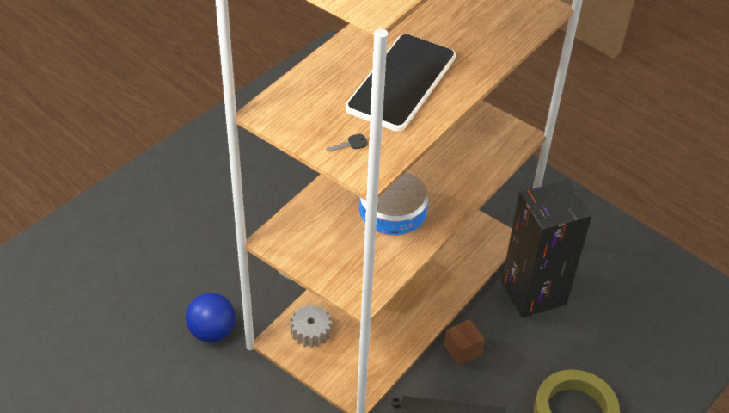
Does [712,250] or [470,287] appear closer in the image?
[470,287]

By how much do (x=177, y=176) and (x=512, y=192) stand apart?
52.1 centimetres

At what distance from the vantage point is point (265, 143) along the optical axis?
1743mm

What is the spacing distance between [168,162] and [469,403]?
2.073 feet

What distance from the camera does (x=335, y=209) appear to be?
4.463ft

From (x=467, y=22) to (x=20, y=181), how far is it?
1949mm

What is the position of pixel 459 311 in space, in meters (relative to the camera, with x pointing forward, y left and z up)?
(1.525, -0.133, -0.146)

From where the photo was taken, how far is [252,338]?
57.49 inches

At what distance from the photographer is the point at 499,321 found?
59.95 inches

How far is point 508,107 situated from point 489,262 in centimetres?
164.7

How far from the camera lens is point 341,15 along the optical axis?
94.8cm

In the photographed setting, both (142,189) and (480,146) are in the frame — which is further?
(142,189)

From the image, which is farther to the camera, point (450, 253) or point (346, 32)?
point (450, 253)

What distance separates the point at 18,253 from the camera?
1577mm

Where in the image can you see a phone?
[404, 81]

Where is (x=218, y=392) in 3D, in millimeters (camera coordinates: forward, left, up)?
(1431, 192, -245)

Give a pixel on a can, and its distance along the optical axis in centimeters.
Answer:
(401, 206), 131.9 centimeters

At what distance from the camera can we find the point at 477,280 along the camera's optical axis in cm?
156.2

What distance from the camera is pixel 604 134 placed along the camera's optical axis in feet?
10.201
